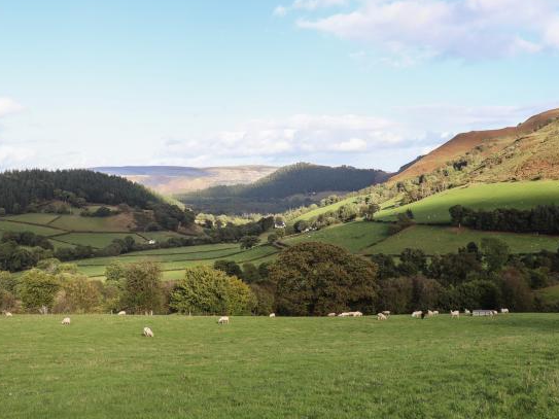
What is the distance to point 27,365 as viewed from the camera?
25.6 metres

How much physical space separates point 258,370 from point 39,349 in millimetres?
18804

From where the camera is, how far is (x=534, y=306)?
7955 centimetres

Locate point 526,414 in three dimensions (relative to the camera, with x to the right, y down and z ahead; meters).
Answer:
(6.55, 5.45, 11.57)

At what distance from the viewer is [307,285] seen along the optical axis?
3025 inches

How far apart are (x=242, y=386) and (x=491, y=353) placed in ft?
38.3

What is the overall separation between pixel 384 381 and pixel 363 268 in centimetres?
6300

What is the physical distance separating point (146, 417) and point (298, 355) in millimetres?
12542

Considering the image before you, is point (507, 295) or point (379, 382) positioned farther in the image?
point (507, 295)

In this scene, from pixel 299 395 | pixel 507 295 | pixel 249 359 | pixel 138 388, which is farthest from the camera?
pixel 507 295

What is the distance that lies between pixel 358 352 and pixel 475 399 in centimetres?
1363

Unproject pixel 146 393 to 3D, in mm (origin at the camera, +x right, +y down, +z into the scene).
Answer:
(-5648, 7866, 18658)

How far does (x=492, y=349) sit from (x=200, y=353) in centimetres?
1798

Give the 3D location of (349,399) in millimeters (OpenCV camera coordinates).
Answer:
(2390, 6520, 14923)

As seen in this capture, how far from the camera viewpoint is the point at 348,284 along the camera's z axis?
75726mm

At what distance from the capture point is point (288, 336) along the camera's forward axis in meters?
39.4

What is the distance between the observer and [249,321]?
49.5 meters

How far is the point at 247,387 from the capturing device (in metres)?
18.5

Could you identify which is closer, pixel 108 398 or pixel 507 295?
pixel 108 398

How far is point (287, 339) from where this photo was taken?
37.1 meters

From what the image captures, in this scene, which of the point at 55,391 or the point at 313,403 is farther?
the point at 55,391

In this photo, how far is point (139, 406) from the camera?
16.7 meters

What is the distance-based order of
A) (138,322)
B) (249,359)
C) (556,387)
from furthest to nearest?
(138,322), (249,359), (556,387)
